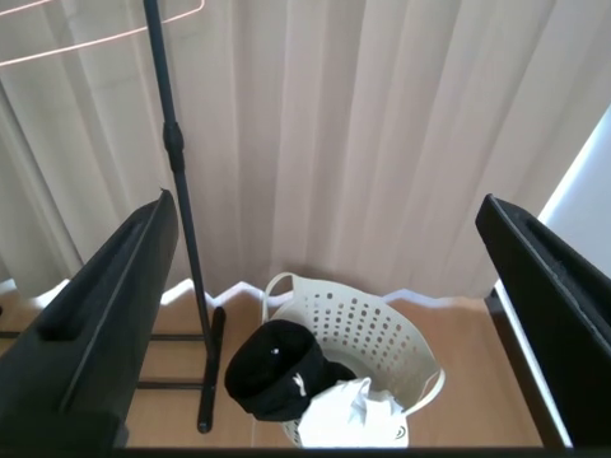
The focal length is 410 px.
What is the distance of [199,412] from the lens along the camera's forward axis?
1144 mm

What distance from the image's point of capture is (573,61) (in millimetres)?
893

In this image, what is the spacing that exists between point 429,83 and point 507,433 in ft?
3.322

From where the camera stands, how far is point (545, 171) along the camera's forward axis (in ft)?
3.644

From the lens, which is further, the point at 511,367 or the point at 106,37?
the point at 511,367

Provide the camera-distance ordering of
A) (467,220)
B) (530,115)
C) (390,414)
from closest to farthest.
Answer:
1. (390,414)
2. (530,115)
3. (467,220)

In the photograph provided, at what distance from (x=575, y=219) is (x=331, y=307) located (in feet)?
2.276

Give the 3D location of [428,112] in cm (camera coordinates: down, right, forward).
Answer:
(-27.1, 28.6, 96.6)

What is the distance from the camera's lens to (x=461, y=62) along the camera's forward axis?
34.80 inches

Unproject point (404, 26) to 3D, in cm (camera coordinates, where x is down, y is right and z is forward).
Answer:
(-40.6, 19.7, 82.6)

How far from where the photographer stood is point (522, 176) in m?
1.122

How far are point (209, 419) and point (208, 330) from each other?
25.1 cm

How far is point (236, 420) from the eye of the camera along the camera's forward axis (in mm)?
1158

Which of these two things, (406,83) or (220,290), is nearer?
(406,83)

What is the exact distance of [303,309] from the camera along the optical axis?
114.8 cm

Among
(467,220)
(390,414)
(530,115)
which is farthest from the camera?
(467,220)

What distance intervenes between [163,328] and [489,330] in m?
1.130

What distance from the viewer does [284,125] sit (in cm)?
96.9

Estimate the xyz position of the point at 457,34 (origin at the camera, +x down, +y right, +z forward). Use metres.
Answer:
(-0.395, 0.309, 0.842)

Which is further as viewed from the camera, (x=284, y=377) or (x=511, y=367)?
(x=511, y=367)

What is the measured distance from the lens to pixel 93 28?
2.677ft

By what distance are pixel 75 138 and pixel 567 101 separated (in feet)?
3.886

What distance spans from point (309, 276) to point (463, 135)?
0.656m
